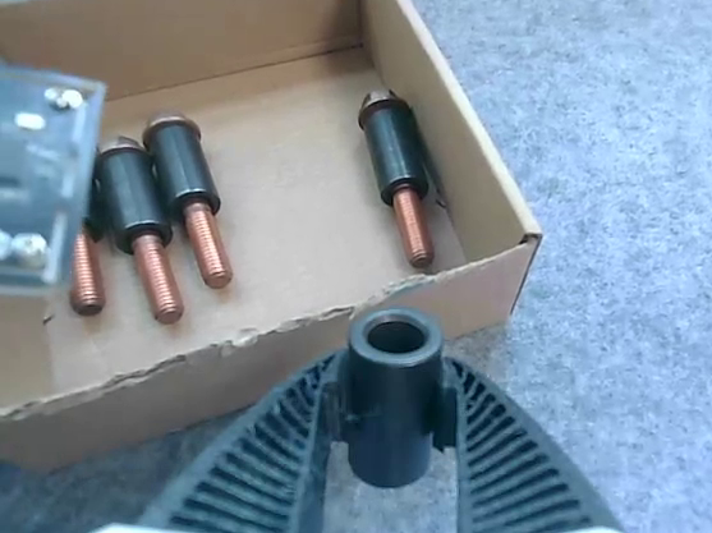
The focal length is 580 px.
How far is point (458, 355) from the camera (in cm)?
19.0
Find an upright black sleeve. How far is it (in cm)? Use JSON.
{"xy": [390, 394], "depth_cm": 11.3}
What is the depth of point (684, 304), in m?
0.20
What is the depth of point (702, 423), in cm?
18.1
